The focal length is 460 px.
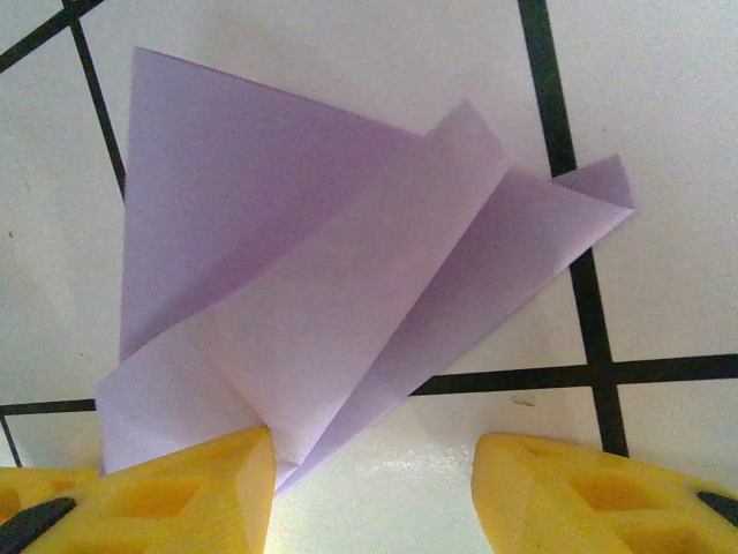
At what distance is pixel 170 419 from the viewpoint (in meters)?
0.12

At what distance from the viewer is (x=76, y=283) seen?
12.1 cm

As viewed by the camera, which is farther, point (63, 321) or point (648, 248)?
point (63, 321)

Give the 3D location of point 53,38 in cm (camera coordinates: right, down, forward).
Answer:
(-7.2, -5.6, 10.4)

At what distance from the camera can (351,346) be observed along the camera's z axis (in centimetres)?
8.8

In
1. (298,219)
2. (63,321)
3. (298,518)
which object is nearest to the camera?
(298,219)

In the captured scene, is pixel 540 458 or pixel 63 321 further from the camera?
pixel 63 321

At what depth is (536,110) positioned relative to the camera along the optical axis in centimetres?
6.7

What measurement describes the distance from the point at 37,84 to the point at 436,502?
133 millimetres

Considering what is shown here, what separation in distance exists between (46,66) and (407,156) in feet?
0.31

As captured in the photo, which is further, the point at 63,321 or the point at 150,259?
the point at 63,321

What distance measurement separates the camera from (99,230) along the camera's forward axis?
11.2cm

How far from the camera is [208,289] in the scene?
101 mm

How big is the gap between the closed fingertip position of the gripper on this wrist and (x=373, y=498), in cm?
1.2

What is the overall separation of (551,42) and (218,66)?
2.38 inches

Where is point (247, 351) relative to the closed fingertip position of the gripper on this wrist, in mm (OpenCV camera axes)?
(-29, -19, 7)

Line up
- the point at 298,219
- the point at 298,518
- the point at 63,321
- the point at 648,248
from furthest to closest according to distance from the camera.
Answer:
the point at 63,321, the point at 298,518, the point at 298,219, the point at 648,248

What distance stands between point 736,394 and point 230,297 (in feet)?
0.30

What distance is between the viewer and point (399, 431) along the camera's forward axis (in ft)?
0.29

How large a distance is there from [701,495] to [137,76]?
12.4cm

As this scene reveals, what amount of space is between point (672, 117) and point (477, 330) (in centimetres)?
4.1

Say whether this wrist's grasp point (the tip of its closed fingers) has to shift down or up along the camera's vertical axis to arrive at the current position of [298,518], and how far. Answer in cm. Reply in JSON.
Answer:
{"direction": "down", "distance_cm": 2.2}

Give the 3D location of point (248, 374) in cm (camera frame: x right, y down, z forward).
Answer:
(-2.7, 2.1, 10.2)

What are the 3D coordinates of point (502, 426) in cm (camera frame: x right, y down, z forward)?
(2.4, 2.6, 8.1)

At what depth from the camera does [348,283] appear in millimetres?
85

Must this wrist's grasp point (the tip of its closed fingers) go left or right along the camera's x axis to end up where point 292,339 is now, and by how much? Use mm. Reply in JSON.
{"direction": "left", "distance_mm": 18}

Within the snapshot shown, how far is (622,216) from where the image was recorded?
0.216 feet
